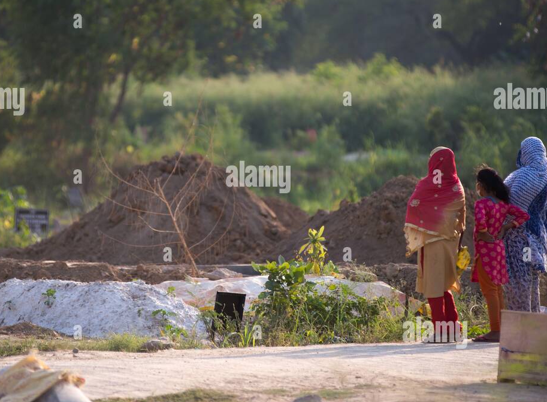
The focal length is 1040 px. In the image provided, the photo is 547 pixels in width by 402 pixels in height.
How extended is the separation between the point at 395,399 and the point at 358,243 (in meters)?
7.64

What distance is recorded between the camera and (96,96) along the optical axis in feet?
83.7

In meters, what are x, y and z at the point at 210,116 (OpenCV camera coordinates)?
(-1.81, -2.44, 29.81)

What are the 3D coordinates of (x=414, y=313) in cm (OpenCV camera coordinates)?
(131, 105, 970)

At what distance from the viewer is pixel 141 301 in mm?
9269

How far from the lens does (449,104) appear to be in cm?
2717

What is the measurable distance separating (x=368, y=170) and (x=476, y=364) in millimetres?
15026

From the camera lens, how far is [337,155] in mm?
25217

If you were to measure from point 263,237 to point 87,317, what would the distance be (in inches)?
235

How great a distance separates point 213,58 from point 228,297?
113 feet

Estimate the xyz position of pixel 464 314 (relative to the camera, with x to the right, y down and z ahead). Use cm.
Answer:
(182, 109, 996)

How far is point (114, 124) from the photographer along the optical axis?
1047 inches

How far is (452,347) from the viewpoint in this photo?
8.04 meters

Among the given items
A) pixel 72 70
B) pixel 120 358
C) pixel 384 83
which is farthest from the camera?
pixel 384 83

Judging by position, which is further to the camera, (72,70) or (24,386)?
(72,70)

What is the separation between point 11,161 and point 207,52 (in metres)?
6.69

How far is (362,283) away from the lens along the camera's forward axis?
9800 mm

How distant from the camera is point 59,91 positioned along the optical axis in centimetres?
2520

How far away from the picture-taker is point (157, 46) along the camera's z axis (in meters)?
25.7

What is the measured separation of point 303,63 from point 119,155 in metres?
26.6

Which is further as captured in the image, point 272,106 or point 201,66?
point 201,66

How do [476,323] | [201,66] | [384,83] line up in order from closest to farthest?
[476,323]
[384,83]
[201,66]

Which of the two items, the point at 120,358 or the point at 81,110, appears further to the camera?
the point at 81,110
